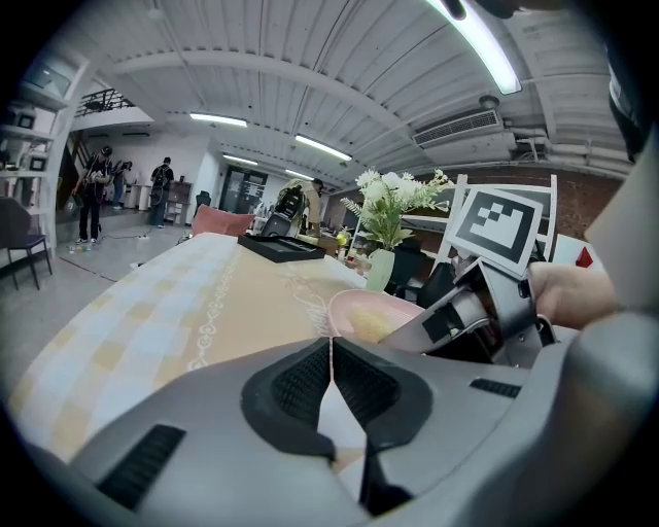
### What distance is the surface at (337, 179) from the camera at, in metres?
4.70

### Measure the surface at (243, 135) to the surface at (331, 223), straight line. (Unit: metres)
3.54

### How far apart are the surface at (426, 247) and the surface at (326, 186) in real space, point to point, in metres?
3.71

### What depth does the camera see the surface at (243, 135) at, in metres?
3.09

### need distance the surface at (401, 150) to the surface at (326, 210)
(Unit: metres)
2.95

### Checking: how far is the surface at (326, 210) from my camera right now, in metres?
4.98

### Guess how far the surface at (331, 223) is from the lens. (Unit: metres)
4.78

